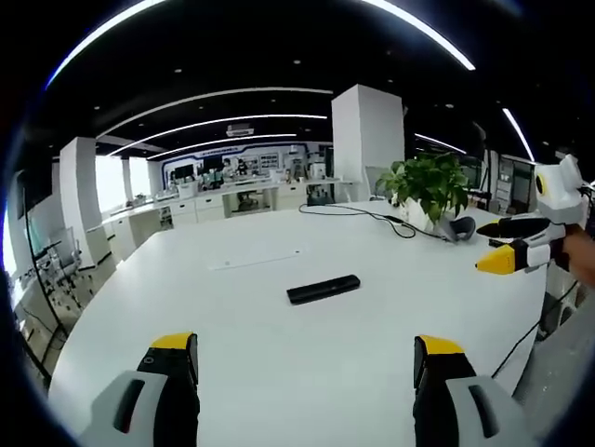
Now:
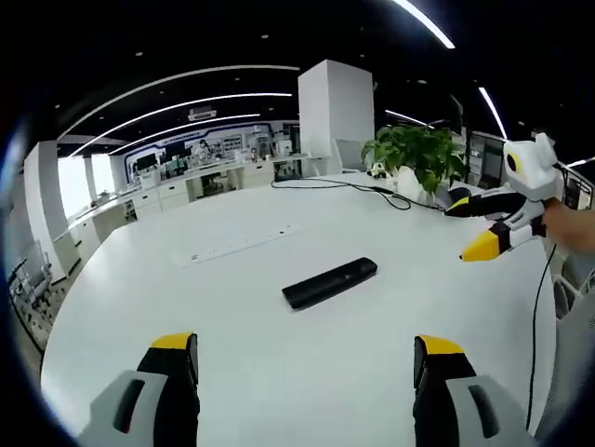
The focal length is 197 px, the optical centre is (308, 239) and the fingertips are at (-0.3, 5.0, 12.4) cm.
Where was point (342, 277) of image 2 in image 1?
[330, 287]
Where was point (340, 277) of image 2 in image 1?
[329, 287]
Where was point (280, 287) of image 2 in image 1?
[286, 290]
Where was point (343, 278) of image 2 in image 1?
[331, 288]
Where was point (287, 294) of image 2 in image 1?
[290, 294]
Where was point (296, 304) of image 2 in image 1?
[294, 301]
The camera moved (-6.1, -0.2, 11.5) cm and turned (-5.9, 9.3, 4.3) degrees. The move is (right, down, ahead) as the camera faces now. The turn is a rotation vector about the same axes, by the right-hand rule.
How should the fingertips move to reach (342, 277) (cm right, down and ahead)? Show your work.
Same point in image 1: (330, 287)
Lens distortion: small
Corrected for the turn = (330, 287) rotated by (5.9, -9.3, -4.3) degrees = (301, 265)
Shift in x = 301 − 342 = -41 px
Pixels from centre = 301 − 308 = -7 px
Depth = (focal length × move right − pixels from centre × move ahead) / shift = (197 × (-6.1) − (-7) × 11.5) / (-41) = (-1201.7 − (-80.5)) / (-41) = -1121.2 / (-41) = 27.3 cm
Right of the camera ≈ 4.9 cm
Down from the camera ≈ 5.3 cm
From the fingertips = (right, down, depth) − fingertips = (4.9, 5.3, 27.3) − (-0.3, 5.0, 12.4) = (5.2, 0.3, 14.9) cm
Between the fingers? no
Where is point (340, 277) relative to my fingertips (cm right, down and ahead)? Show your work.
Same point in image 1: (329, 287)
Lens distortion: small
Corrected for the turn = (329, 287) rotated by (5.9, -9.3, -4.3) degrees = (300, 265)
Shift in x = 300 − 340 = -40 px
Pixels from centre = 300 − 308 = -8 px
Depth = (focal length × move right − pixels from centre × move ahead) / shift = (197 × (-6.1) − (-8) × 11.5) / (-40) = (-1201.7 − (-92)) / (-40) = -1109.7 / (-40) = 27.7 cm
Right of the camera ≈ 4.7 cm
Down from the camera ≈ 5.4 cm
From the fingertips = (right, down, depth) − fingertips = (4.7, 5.4, 27.7) − (-0.3, 5.0, 12.4) = (5.0, 0.4, 15.3) cm
Between the fingers? no
